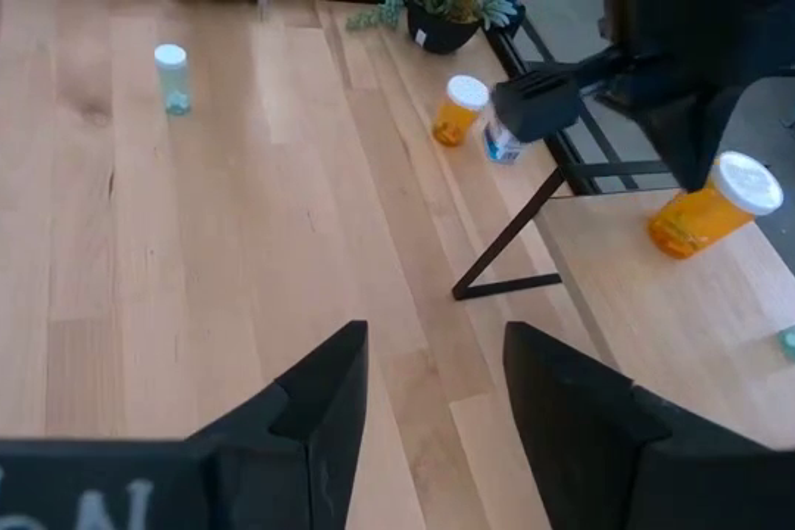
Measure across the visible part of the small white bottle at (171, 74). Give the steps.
Physical size ≈ 6.6 cm
Edges: (169, 45), (176, 114)
Size in pixels = sqrt((176 - 169)^2 + (114 - 45)^2) = 69 px
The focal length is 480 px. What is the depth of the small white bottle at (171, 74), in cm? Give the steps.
Depth = focal length * physical size / size in pixels = 480 * 6.6 / 69 = 45.9 cm
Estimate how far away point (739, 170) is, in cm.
29.0
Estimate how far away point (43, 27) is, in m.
0.48
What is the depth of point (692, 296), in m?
0.32
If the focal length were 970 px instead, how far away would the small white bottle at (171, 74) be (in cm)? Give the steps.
Depth = focal length * physical size / size in pixels = 970 * 6.6 / 69 = 92.8 cm
